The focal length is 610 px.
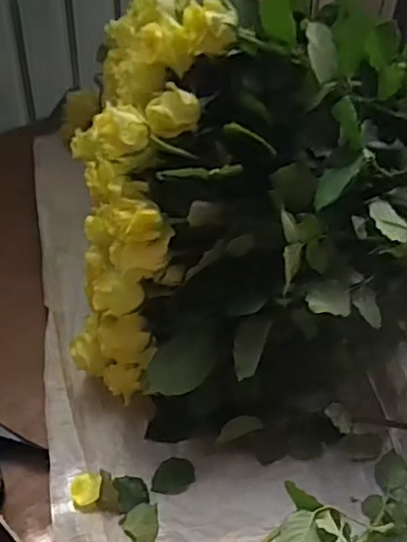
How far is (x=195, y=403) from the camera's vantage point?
25.92 inches

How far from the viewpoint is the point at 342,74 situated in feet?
1.997

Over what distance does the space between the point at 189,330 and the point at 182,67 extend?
0.790ft

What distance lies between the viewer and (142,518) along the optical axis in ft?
1.801

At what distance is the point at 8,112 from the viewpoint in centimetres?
128.9

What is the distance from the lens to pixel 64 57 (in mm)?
1326

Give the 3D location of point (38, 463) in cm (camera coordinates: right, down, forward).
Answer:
(-17.1, 20.1, 60.7)

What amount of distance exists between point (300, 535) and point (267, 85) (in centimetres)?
42.2

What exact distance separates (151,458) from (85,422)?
0.083 metres

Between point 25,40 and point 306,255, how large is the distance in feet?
2.884

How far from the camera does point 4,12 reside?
120.6 cm

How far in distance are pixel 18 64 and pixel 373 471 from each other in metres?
1.028

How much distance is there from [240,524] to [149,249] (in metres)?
0.275

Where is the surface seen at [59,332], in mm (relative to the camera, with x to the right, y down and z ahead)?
(-171, 78, 728)

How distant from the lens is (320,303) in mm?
565

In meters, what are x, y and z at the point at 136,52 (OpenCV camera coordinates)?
(-0.060, -0.193, 0.617)

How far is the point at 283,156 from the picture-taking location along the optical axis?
2.012 feet

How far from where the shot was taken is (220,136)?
58.6 cm
